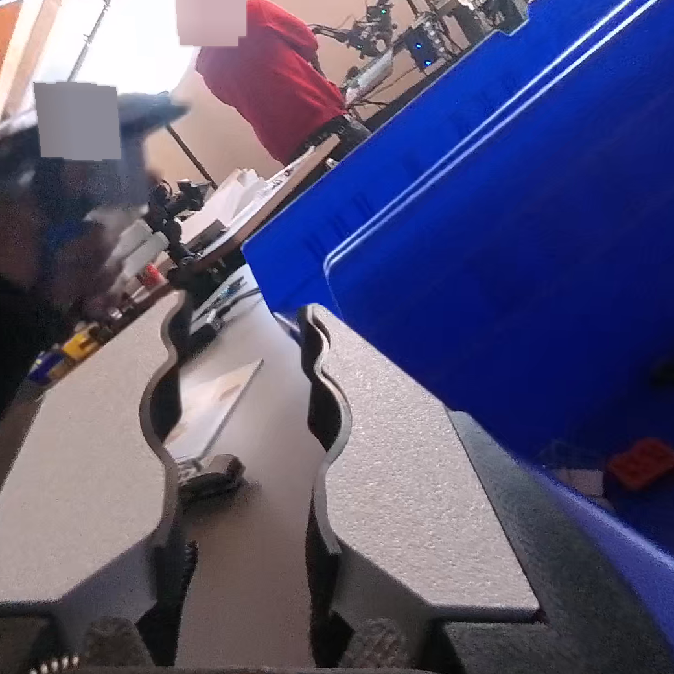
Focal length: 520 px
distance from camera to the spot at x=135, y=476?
7.6 centimeters.
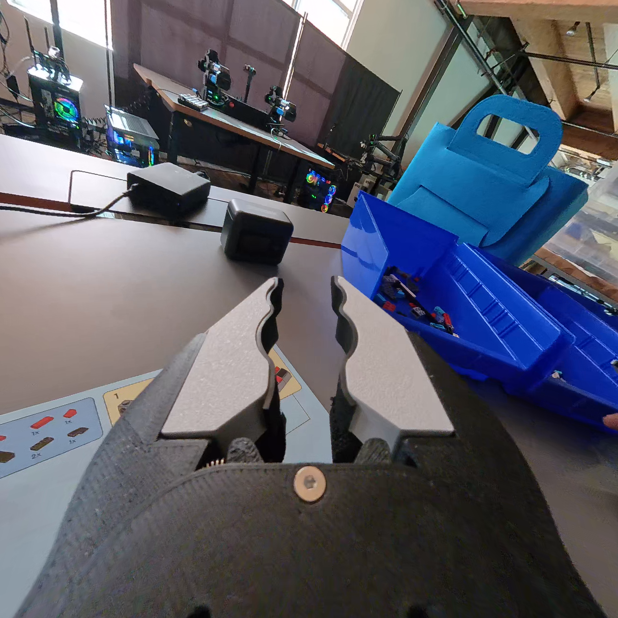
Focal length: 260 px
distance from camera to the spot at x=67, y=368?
15.5 centimeters.
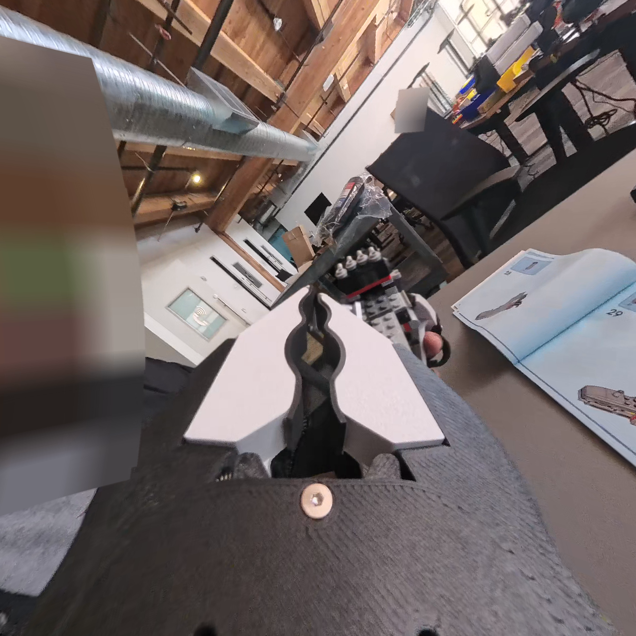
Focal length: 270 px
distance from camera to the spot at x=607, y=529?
15.8 centimeters.
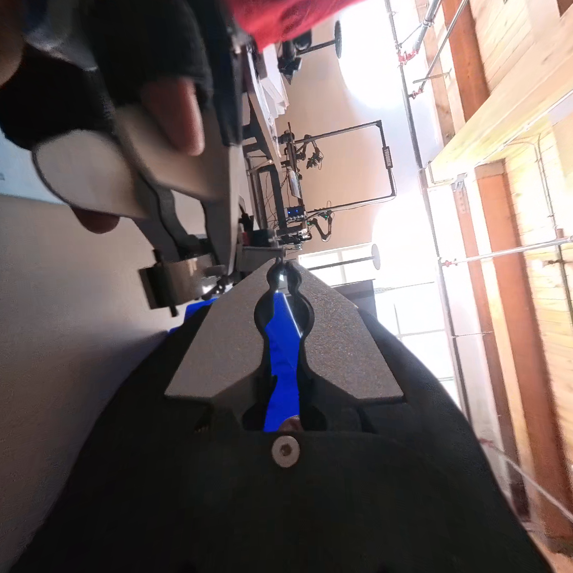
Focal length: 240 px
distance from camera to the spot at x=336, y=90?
376.3 centimeters.
